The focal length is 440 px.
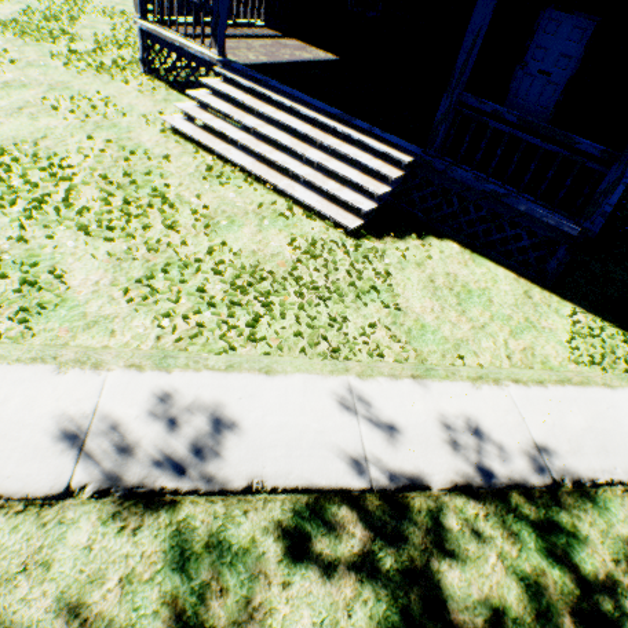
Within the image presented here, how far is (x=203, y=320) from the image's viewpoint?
189 inches

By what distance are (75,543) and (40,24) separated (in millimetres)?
13881

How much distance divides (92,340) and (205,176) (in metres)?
3.71

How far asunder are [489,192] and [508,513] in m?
4.57

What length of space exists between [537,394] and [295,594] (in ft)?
10.8

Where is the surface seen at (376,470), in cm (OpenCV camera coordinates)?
(53, 131, 373)

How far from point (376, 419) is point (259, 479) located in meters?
1.23

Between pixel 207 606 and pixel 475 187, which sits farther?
pixel 475 187

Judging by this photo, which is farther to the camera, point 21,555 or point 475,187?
point 475,187

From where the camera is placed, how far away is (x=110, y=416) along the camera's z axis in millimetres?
3659

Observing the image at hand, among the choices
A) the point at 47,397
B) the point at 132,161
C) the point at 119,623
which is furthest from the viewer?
the point at 132,161

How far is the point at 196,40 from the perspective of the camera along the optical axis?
382 inches

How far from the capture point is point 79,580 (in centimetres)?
280

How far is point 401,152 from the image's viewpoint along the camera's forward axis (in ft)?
23.1

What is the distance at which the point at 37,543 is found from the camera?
2.91 metres

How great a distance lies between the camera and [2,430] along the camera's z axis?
3.42m

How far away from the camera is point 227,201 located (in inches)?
266

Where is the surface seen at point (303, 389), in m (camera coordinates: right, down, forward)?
(-0.09, 0.71, 4.23)

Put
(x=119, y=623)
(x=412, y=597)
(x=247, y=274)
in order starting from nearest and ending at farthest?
(x=119, y=623)
(x=412, y=597)
(x=247, y=274)

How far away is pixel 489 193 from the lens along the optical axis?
6.45m

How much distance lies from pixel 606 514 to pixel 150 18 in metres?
12.1

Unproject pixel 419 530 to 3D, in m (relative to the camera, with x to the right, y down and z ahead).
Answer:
(0.82, 1.67, 3.40)
